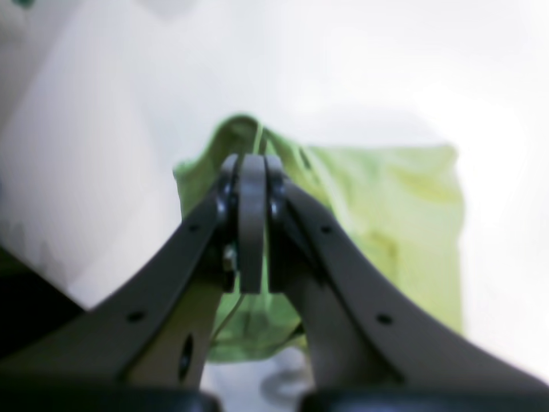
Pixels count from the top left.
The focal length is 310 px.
1. For pixel column 546, row 75 and pixel column 325, row 224, which is farther from the camera?
Pixel column 546, row 75
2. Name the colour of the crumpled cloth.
Green, from dark to pale yellowish green
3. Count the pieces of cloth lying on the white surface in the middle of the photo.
There is one piece of cloth.
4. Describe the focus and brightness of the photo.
The photo is blurry, and the white surface looks very bright and overexposed.
5. Estimate depth: pixel column 147, row 157.
About 34.3 cm
6. Tell me the distance between the camera and the spot at pixel column 377, row 217.
About 22.8 cm
7. Depth estimate for pixel column 314, row 99, please.
About 26.3 cm
